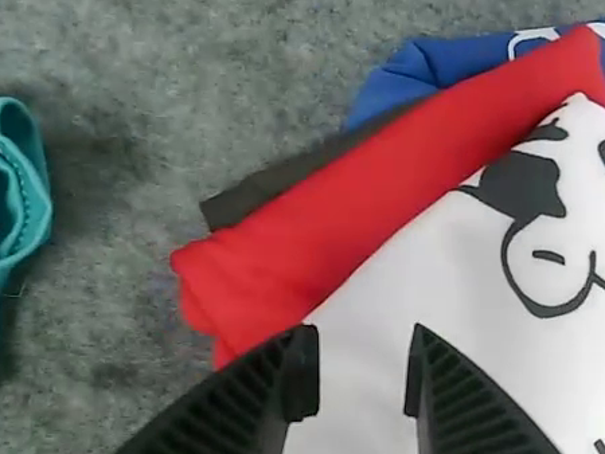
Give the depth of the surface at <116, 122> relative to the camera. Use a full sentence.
The surface at <116, 122> sits 21.3 centimetres from the camera.
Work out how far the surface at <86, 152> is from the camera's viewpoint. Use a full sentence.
Relative to the camera, the surface at <86, 152> sits at a depth of 21.2 centimetres.
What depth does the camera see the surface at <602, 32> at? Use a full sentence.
From where the picture was taken, the surface at <602, 32> is about 22.2 centimetres away.
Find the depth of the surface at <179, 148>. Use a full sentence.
The surface at <179, 148> has a depth from the camera of 21.5 centimetres.
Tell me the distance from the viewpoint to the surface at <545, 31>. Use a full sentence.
Along the camera's viewing axis, the surface at <545, 31> is 21.9 centimetres out.
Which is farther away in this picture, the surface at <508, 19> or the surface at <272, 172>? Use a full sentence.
Ranking the surface at <508, 19> and the surface at <272, 172> by depth, the farther comes out as the surface at <508, 19>.
